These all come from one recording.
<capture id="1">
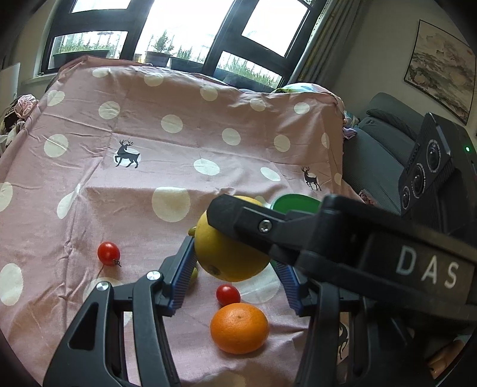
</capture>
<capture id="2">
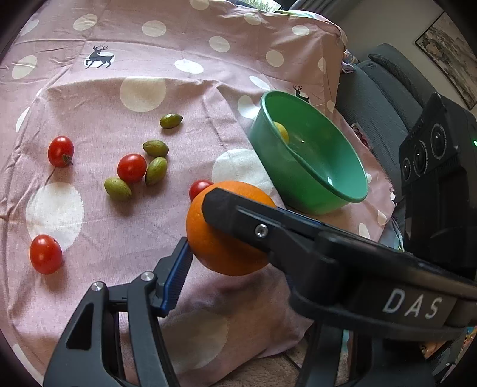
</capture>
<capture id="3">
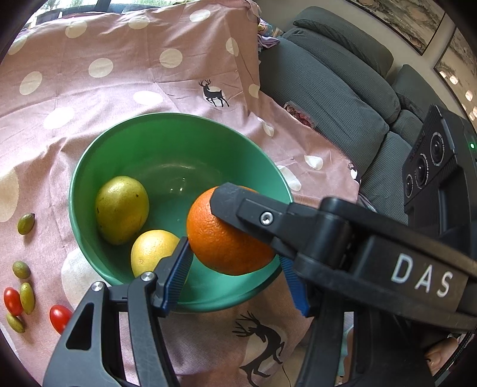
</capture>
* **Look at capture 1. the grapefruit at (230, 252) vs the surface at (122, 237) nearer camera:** The grapefruit at (230, 252)
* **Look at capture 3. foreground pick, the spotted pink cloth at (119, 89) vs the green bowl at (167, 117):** The green bowl
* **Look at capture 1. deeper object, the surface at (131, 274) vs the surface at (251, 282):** The surface at (251, 282)
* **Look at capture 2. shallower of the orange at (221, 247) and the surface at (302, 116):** The orange at (221, 247)
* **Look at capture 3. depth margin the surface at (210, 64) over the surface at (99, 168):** 29.2 cm
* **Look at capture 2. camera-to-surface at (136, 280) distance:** 7.2 cm
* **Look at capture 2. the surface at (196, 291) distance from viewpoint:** 11.4 cm
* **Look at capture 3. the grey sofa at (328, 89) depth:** 54.8 cm
